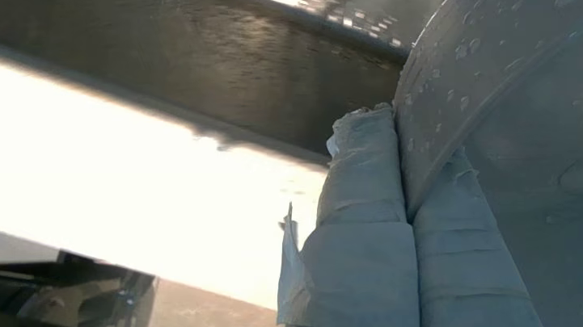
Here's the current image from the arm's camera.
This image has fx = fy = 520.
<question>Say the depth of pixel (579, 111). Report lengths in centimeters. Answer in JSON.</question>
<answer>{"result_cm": 15.2}</answer>
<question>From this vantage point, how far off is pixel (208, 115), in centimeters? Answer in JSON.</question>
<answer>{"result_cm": 28.2}</answer>
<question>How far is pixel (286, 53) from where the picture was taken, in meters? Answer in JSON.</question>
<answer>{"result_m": 0.384}</answer>
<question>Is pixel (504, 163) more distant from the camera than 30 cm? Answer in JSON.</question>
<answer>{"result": false}</answer>
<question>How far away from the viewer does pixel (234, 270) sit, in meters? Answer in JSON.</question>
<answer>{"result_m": 0.302}</answer>
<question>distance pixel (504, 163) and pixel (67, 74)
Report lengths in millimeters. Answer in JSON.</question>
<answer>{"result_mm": 218}</answer>
